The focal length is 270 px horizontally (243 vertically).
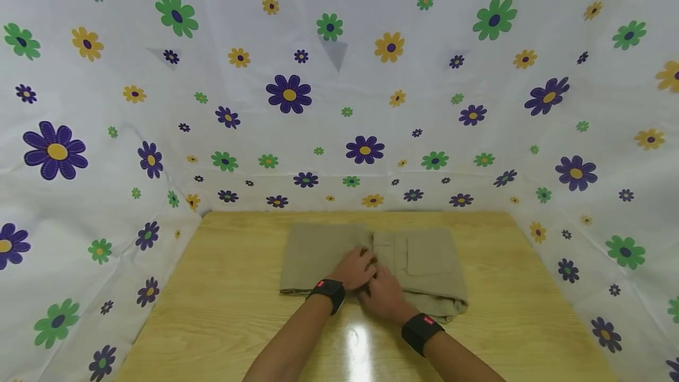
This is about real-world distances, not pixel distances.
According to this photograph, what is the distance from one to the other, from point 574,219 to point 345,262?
0.554m

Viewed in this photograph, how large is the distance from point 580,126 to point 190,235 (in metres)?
1.048

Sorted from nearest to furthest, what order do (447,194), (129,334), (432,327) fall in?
1. (432,327)
2. (129,334)
3. (447,194)

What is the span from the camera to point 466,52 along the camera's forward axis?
54.9 centimetres

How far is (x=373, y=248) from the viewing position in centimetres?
75.1

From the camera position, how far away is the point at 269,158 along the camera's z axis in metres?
0.719

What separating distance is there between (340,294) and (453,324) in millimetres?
284

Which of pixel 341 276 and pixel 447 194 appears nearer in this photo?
pixel 341 276

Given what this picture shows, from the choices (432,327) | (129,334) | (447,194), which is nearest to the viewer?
(432,327)

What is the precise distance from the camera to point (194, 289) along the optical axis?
2.224 ft

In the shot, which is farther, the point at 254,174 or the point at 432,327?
the point at 254,174

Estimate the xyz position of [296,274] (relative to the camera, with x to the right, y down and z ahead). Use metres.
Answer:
(-0.137, 0.236, 0.684)

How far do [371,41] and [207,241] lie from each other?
2.395ft

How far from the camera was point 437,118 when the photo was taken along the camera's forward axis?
66.0cm

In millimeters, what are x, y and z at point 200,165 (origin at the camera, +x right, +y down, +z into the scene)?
(-426, -81, 770)

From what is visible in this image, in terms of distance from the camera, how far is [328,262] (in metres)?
0.717

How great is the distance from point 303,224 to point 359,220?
0.176 metres

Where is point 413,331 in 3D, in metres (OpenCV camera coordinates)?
(0.114, 0.284, 0.491)

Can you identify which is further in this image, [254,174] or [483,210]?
[483,210]

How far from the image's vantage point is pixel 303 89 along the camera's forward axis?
0.592m

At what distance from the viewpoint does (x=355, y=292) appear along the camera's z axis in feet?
2.156

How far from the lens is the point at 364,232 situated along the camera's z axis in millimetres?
807

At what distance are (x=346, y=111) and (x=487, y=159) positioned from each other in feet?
1.353
